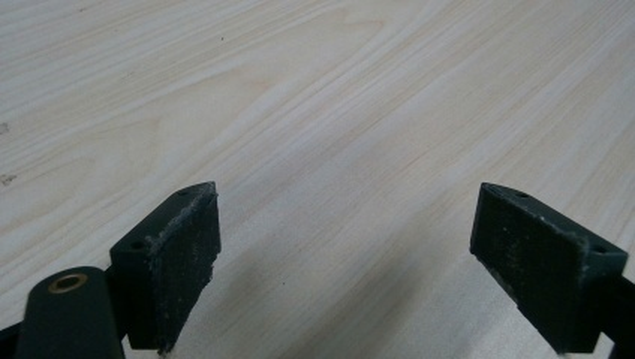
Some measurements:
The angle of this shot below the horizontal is 63°.
